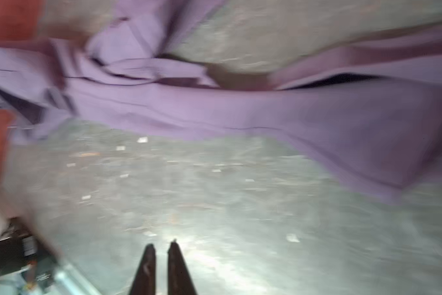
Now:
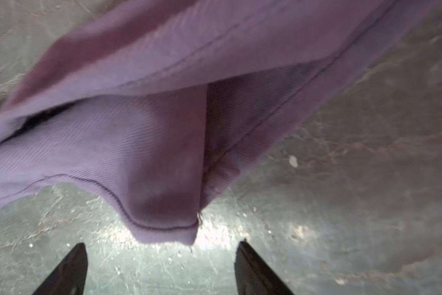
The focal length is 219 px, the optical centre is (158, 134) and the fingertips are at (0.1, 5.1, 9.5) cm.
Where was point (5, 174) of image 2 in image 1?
[266, 110]
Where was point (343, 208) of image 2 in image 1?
out of view
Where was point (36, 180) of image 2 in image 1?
[261, 125]
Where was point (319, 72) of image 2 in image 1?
out of view
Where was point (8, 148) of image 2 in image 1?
[292, 93]
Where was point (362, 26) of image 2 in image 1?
out of view
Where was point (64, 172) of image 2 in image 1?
[284, 128]
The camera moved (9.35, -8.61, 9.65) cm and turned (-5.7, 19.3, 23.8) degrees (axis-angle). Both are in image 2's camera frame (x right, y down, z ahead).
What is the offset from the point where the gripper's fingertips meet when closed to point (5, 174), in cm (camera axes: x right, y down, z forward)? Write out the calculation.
In image 1: (266, 110)
Lens distortion: small
With the camera's turn undone = (266, 110) rotated by (5.7, -19.3, -23.8) degrees = (167, 67)
Disparity in x = 167 - 5 = 162 px
Pixels from centre = 167 - 158 = 9 px
Depth = (focal length * move right - pixels from centre * move ahead) / disparity = (219 * 9.35 - 9 * 9.65) / 162 = (2047.65 - 86.85) / 162 = 1960.8 / 162 = 12.1 cm
Right of the camera = (x - centre x) * depth / focal length = (5 - 158) * 12.1 / 219 = -8.5 cm
Down from the camera = (y - centre y) * depth / focal length = (174 - 134) * 12.1 / 219 = 2.2 cm
From the fingertips = (right, down, depth) - fingertips = (-8.5, 2.2, 12.1) - (0.1, 5.1, 9.5) = (-8.6, -2.9, 2.6) cm
Would the fingertips close on that exact spot? no
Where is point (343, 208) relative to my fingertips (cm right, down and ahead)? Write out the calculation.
In image 1: out of view, so can't triangulate
Estimated depth: about 11.3 cm
Right of the camera: about 9.6 cm
Down from the camera: about 3.5 cm
From the fingertips = (right, down, depth) - fingertips = (9.6, 3.5, 11.3) - (0.1, 5.1, 9.5) = (9.5, -1.6, 1.8) cm
Would the fingertips close on that exact spot? no
